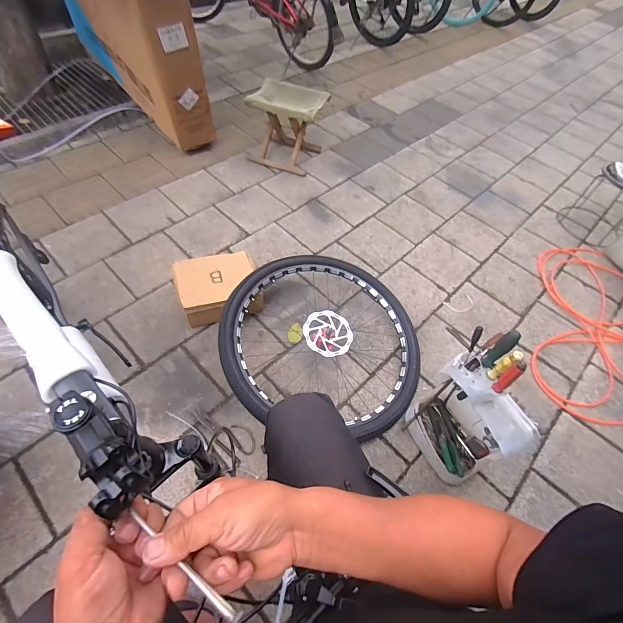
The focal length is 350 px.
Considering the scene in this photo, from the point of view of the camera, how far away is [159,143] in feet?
5.64

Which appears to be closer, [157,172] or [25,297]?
[25,297]

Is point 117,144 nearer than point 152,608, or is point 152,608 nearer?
point 152,608

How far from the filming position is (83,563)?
277 millimetres

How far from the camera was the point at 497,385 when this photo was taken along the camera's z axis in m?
0.75

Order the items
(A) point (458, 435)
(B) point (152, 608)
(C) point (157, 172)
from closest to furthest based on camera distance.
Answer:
(B) point (152, 608) < (A) point (458, 435) < (C) point (157, 172)

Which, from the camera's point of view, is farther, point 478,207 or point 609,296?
point 478,207

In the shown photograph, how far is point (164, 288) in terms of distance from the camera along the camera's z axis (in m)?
1.25

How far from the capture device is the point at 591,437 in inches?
42.15

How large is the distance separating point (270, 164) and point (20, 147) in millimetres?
1127

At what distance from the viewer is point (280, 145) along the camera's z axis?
1.82 meters

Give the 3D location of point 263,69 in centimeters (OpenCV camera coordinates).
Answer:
(-30.9, -156.3, 225.0)

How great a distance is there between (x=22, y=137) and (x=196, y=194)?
2.899 feet

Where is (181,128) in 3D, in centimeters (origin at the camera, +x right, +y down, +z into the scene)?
(-58.1, -81.6, 155.4)

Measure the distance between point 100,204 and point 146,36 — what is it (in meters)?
0.65

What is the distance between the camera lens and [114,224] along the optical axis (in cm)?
140.1

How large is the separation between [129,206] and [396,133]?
1492 mm

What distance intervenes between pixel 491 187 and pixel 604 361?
986 mm

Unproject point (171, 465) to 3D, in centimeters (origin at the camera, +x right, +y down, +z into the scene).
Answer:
(-20.7, 22.8, 51.8)

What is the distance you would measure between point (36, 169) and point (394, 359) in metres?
1.74

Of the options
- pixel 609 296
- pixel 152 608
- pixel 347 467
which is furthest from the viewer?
pixel 609 296

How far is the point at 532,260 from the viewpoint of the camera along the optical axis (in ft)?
4.87

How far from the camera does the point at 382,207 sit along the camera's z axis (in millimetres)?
1615
